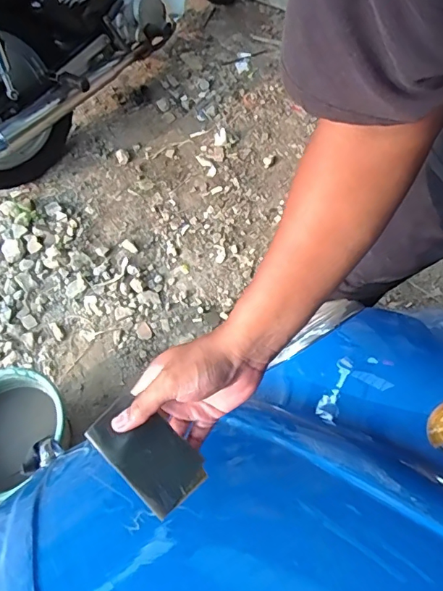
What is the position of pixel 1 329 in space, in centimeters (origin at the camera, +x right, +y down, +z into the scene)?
(-66.9, 10.2, 137.8)

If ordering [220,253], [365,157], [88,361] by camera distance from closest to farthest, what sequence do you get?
[365,157] < [88,361] < [220,253]

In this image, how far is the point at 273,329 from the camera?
44.7cm

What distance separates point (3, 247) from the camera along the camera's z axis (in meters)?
1.491

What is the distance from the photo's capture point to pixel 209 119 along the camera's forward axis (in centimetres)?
171.2

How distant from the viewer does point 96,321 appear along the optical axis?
1385 millimetres

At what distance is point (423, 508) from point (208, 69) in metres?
1.771

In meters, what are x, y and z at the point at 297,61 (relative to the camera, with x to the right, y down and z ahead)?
(0.058, -0.176, 0.342)

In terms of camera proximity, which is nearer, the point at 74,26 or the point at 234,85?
the point at 74,26

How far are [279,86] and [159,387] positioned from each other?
5.275ft

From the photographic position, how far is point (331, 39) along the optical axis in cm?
29.4

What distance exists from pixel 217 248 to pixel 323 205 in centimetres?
108.5

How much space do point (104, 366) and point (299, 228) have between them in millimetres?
1025

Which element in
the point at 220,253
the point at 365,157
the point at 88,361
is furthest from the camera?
the point at 220,253

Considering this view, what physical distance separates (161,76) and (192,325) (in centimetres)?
105.5

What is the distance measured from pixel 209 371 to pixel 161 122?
148.6 centimetres

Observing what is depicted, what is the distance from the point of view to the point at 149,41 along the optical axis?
162.1 centimetres

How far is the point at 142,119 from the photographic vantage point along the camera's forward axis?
1715 mm

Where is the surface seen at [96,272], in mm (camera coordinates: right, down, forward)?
(-402, -73, 1462)

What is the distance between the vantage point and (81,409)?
128.0cm

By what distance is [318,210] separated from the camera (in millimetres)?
425

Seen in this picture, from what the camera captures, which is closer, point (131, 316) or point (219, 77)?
point (131, 316)

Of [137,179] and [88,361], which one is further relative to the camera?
[137,179]
